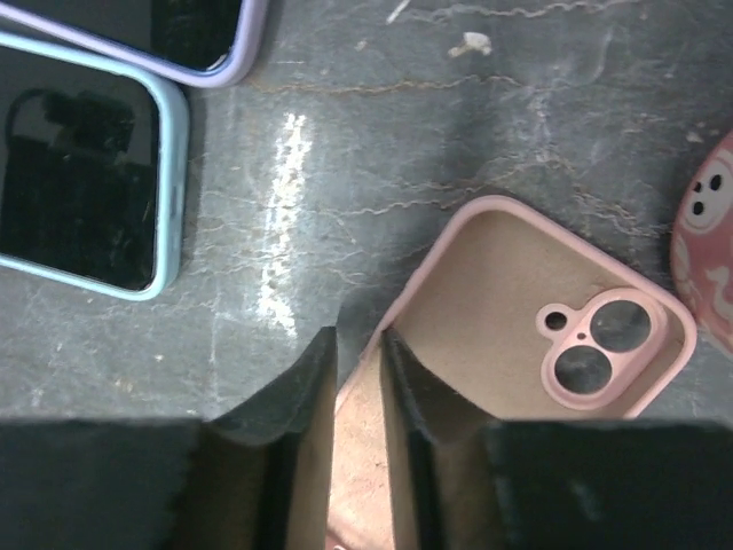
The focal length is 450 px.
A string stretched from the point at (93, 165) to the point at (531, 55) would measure 134 millimeters.
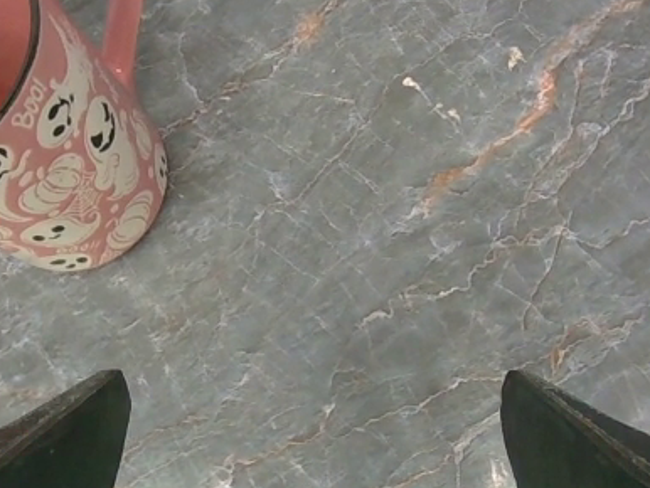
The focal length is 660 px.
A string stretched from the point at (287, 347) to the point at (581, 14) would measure 200 millimeters.
